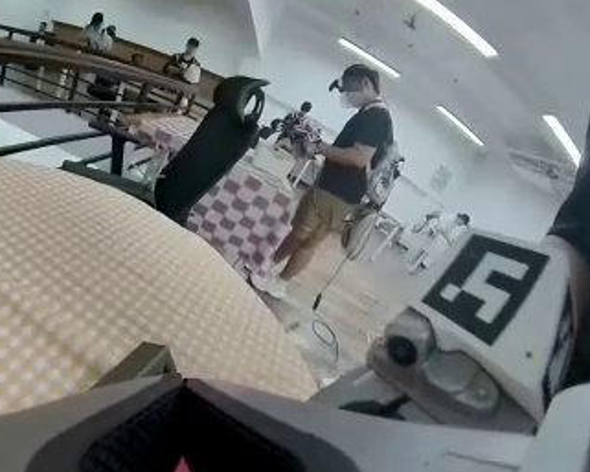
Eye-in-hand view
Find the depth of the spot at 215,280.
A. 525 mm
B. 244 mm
A.
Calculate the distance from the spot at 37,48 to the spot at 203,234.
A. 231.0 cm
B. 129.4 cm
B.
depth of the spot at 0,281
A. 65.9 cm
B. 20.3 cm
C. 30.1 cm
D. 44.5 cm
B.
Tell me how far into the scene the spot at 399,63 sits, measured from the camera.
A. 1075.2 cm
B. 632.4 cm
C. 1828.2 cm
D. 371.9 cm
B.
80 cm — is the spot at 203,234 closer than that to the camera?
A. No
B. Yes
A.
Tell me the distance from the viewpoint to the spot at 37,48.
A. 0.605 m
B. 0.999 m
A.
